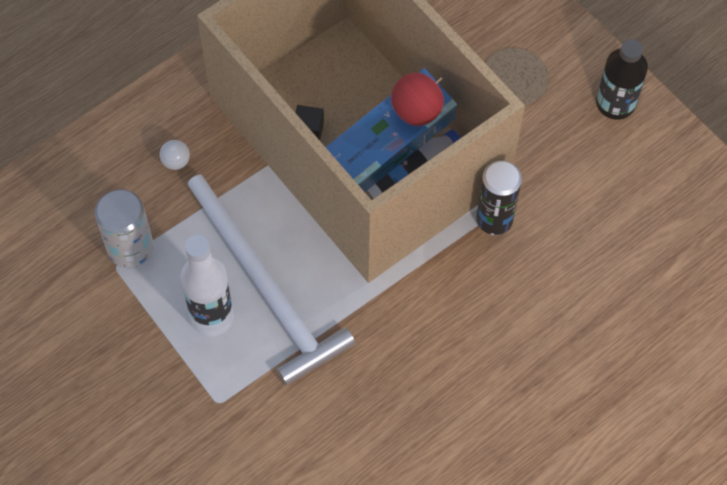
Tell me how far into the scene the bottle at pixel (x=622, y=81) sits, measured from the camera.
(1) 2.2 m
(2) 15.7 m
(3) 4.3 m
(4) 8.2 m
Answer: (1)
For this image, determine the depth of the ball at pixel (x=174, y=154).
(1) 0.5 m
(2) 1.4 m
(3) 2.3 m
(4) 0.8 m
Answer: (3)
What's the z-distance of the hammer at pixel (x=272, y=292) from the camera?
(1) 4.2 m
(2) 2.2 m
(3) 0.6 m
(4) 1.1 m
Answer: (2)
please estimate depth for the spot at (x=373, y=242)
(1) 1.1 m
(2) 2.1 m
Answer: (2)
Along the viewing direction, how far away is the spot at (x=416, y=158)?
(1) 2.2 m
(2) 0.5 m
(3) 4.7 m
(4) 1.1 m
Answer: (1)
distance the bottle at pixel (x=622, y=81) and the hammer at pixel (x=272, y=292)
(1) 0.8 m
(2) 0.6 m
(3) 0.4 m
(4) 1.2 m
Answer: (2)
